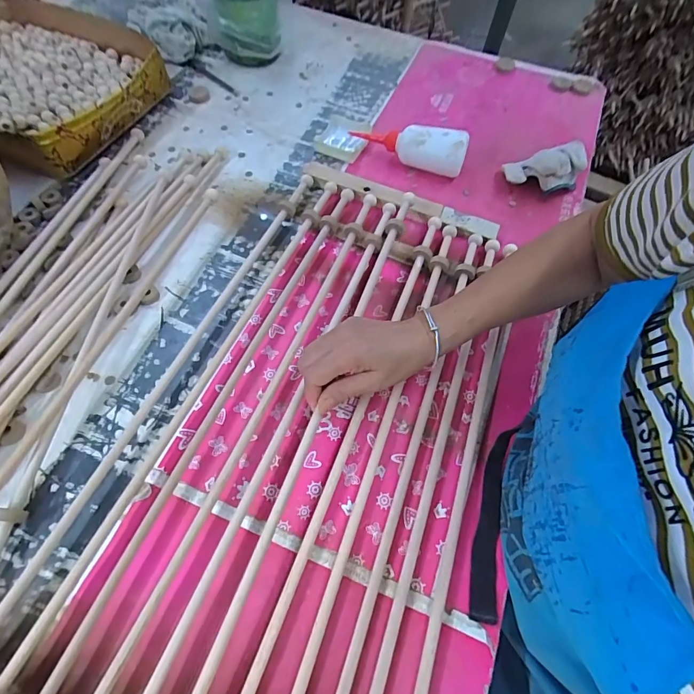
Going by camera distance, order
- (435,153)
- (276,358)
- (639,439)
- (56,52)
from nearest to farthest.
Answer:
(639,439) < (276,358) < (435,153) < (56,52)

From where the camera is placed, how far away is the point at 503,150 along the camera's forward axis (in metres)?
0.69

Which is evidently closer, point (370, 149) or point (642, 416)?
point (642, 416)

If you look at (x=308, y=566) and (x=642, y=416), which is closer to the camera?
(x=642, y=416)

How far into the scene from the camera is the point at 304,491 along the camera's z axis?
1.336 feet

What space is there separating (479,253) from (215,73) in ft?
1.92

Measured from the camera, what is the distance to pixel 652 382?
0.774 ft

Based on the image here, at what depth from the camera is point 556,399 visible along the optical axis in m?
0.30

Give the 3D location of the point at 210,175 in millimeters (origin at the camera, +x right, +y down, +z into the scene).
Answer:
(-206, -258, 619)

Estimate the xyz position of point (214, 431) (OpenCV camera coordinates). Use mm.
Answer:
(-140, 90, 435)

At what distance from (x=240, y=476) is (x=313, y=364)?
13.6cm

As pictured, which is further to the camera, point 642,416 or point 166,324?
point 166,324

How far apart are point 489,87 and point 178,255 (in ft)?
2.05

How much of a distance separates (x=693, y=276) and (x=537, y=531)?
7.85 inches

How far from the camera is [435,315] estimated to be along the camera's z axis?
0.41m

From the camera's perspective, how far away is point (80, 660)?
33.4cm

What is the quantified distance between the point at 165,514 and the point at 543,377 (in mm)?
426

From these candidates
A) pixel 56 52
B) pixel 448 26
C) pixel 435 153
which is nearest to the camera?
pixel 435 153

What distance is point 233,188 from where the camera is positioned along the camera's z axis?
59.5cm

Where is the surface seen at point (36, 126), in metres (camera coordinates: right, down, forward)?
(-0.457, -0.325, 0.604)

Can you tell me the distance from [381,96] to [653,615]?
2.542 feet

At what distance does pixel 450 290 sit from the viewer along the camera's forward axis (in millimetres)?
528

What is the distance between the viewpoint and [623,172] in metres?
1.41
